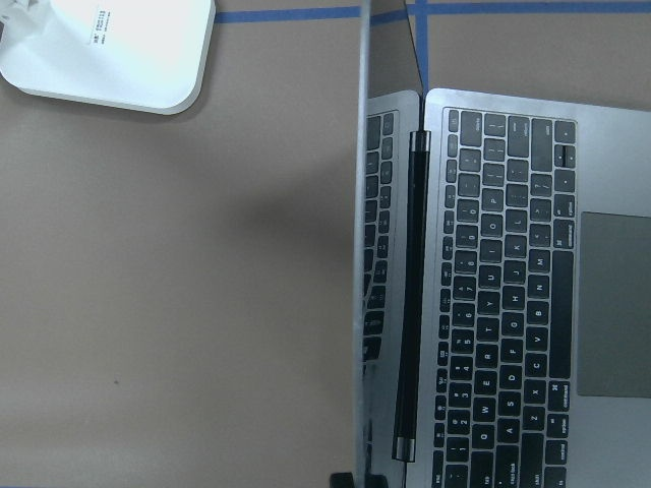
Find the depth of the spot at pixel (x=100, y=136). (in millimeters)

396 millimeters

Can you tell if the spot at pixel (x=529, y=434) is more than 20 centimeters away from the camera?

yes

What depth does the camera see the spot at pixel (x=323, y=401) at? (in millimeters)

367 millimeters

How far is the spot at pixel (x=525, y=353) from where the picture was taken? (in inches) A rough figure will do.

14 inches

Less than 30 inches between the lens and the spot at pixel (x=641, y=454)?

yes

